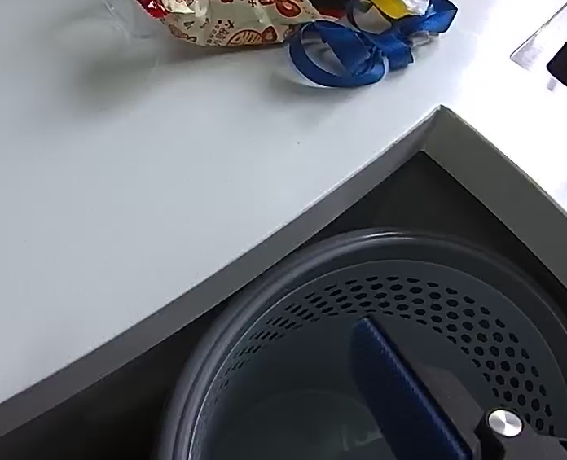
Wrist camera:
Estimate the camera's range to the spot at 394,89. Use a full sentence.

The z-distance from the camera to the spot at 394,89 is 264 millimetres.

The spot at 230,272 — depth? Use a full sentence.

Along the camera's viewing axis, the spot at 230,272 is 198 millimetres out.

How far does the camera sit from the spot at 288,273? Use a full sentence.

The estimated depth of the spot at 288,273 from the camera is 263 millimetres.

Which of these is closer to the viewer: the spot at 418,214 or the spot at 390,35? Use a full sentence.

Of the spot at 418,214 and the spot at 390,35, the lower depth value goes to the spot at 390,35.

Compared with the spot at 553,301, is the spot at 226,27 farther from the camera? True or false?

False

